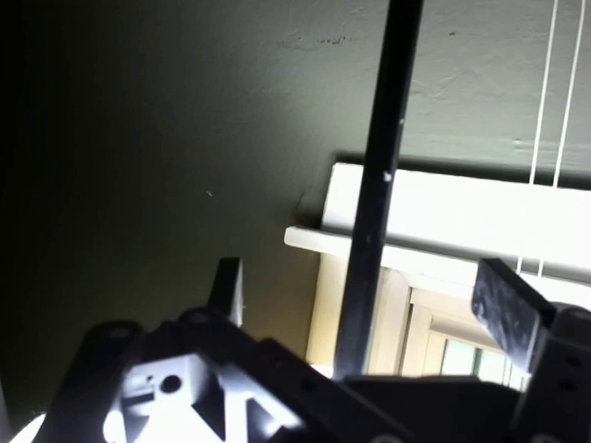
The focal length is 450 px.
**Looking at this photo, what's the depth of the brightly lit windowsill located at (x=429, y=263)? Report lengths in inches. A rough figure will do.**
about 14 in

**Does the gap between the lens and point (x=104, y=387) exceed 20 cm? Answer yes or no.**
no

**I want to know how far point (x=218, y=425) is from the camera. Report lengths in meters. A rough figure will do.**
about 0.10 m

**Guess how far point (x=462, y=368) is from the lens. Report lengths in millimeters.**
about 421 mm

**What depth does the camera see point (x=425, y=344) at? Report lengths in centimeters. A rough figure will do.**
about 43 cm

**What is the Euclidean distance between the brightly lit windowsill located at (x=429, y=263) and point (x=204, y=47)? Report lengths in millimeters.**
about 321 mm

